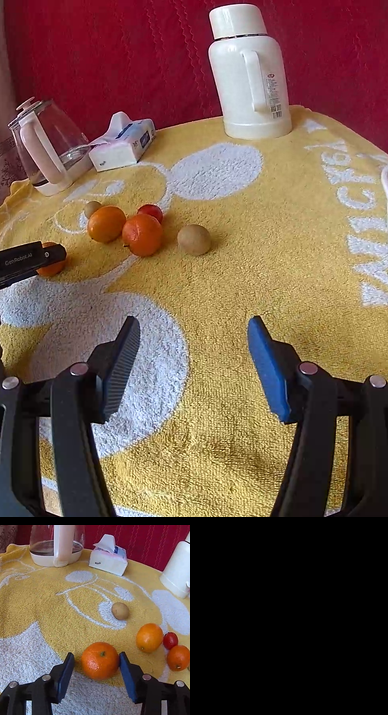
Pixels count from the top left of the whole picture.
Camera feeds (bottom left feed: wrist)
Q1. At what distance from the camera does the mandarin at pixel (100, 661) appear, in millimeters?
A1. Approximately 104 millimeters

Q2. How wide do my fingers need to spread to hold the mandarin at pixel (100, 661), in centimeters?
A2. Approximately 3.8 centimeters

